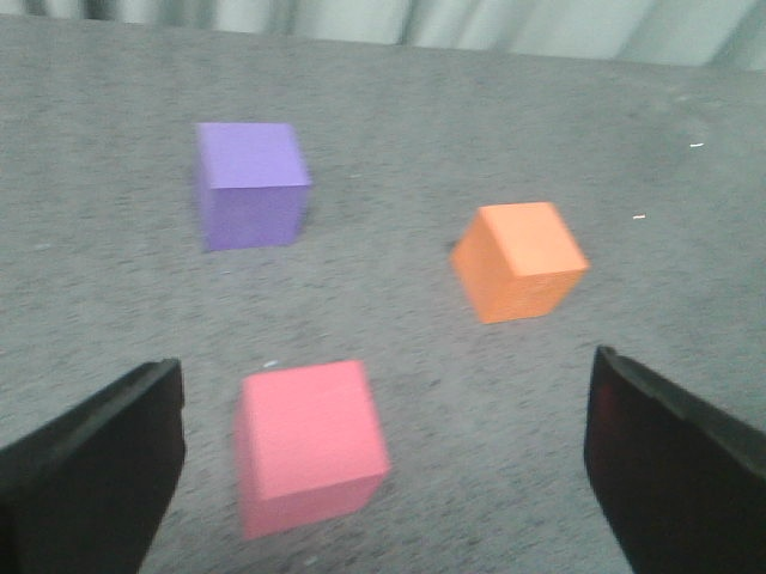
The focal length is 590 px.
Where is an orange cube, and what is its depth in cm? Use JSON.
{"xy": [517, 260], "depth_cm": 38.8}
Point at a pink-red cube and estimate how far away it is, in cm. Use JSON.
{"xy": [312, 457], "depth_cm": 27.0}
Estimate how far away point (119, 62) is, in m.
0.496
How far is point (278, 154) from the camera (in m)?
0.388
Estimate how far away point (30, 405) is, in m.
0.307
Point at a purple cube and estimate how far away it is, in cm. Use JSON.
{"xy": [254, 184], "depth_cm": 36.5}
